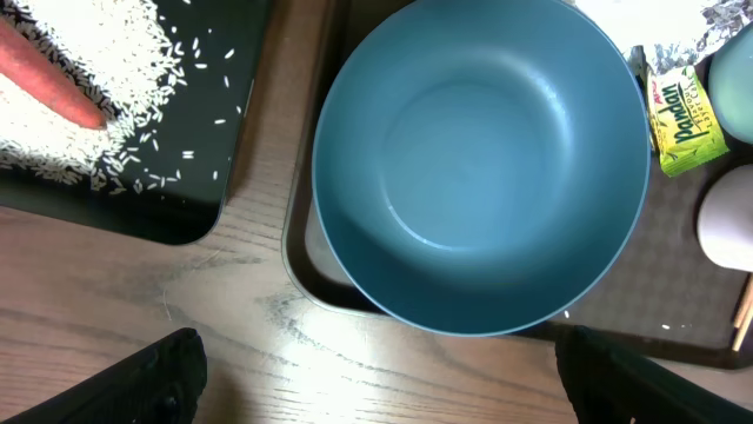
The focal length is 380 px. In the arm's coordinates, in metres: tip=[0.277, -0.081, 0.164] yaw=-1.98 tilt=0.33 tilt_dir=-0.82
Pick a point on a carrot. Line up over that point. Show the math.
Carrot: at (27, 68)
Where the gripper would land: (347, 232)
Gap right in the picture ≈ -0.175 m
Gap up in the picture ≈ 0.091 m
Picture right, in the arm's axes = (cos(yaw), sin(yaw)) = (cos(-1.98), sin(-1.98)) = (-0.398, -0.917)
Picture up, in the arm's axes = (-sin(yaw), cos(yaw)) = (0.917, -0.398)
Move = gap right × picture right + gap up × picture up = -0.175 × (-0.398, -0.917) + 0.091 × (0.917, -0.398) = (0.153, 0.124) m
Target = tip + move = (0.277, -0.081) + (0.153, 0.124) = (0.430, 0.043) m
Length of the move = √(0.153² + 0.124²) = 0.197 m
Lined up before the move (within 0.02 m)? 0.197 ≥ 0.02, so no
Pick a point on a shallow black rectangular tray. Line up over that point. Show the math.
Shallow black rectangular tray: at (168, 216)
Where the gripper would land: (347, 232)
Gap right in the picture ≈ -0.115 m
Gap up in the picture ≈ 0.006 m
Picture right, in the arm's axes = (cos(yaw), sin(yaw)) = (cos(-1.98), sin(-1.98)) = (-0.398, -0.917)
Picture up, in the arm's axes = (-sin(yaw), cos(yaw)) = (0.917, -0.398)
Move = gap right × picture right + gap up × picture up = -0.115 × (-0.398, -0.917) + 0.006 × (0.917, -0.398) = (0.051, 0.103) m
Target = tip + move = (0.277, -0.081) + (0.051, 0.103) = (0.328, 0.022) m
Length of the move = √(0.051² + 0.103²) = 0.115 m
Lined up before the move (within 0.02 m)? 0.115 ≥ 0.02, so no
